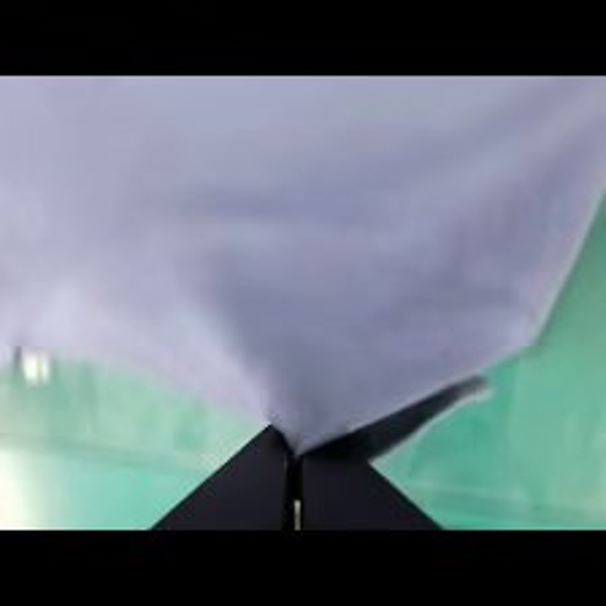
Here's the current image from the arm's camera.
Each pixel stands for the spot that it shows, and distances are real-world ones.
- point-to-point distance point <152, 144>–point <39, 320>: 0.13 m
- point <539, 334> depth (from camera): 0.27 m
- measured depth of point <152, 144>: 0.29 m
